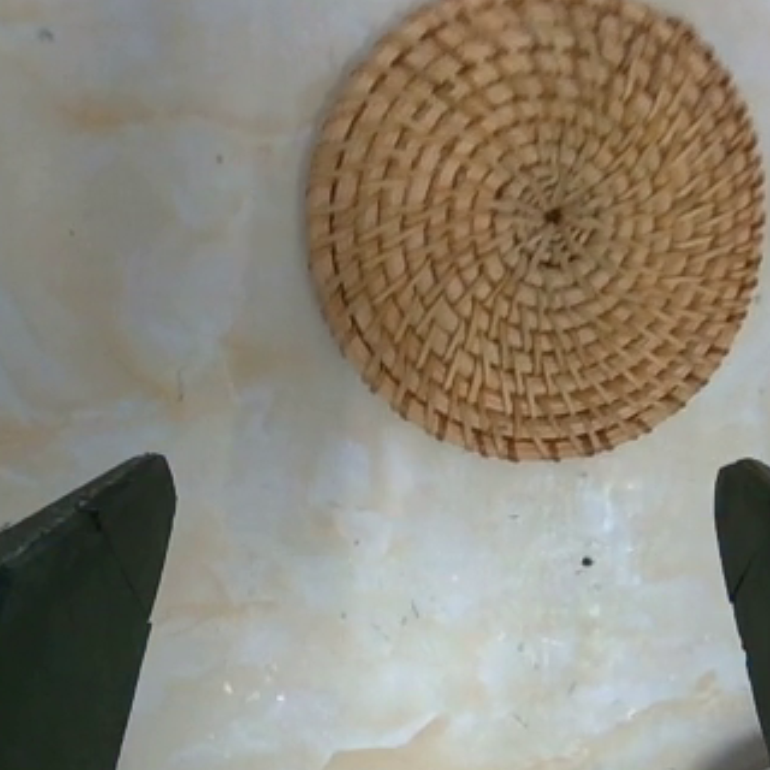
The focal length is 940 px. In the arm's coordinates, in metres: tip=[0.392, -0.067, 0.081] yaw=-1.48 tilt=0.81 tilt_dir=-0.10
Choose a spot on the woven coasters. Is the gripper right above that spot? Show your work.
Woven coasters: at (535, 215)
Going straight down, the gripper lands at: (391, 426)
Offset right in the picture ≈ 0.031 m
Offset up in the picture ≈ 0.046 m
Picture right, in the arm's axes = (cos(yaw), sin(yaw)) = (cos(-1.48), sin(-1.48)) = (0.091, -0.996)
Picture up, in the arm's axes = (-sin(yaw), cos(yaw)) = (0.996, 0.091)
Move = offset right × picture right + offset up × picture up = 0.031 × (0.091, -0.996) + 0.046 × (0.996, 0.091) = (0.049, -0.027) m
Goal = tip + move = (0.392, -0.067) + (0.049, -0.027) = (0.441, -0.094) m
Distance to move = √(0.049² + (-0.027)²) = 0.056 m
Lined up (within 0.02 m)? 0.056 ≥ 0.02, so no
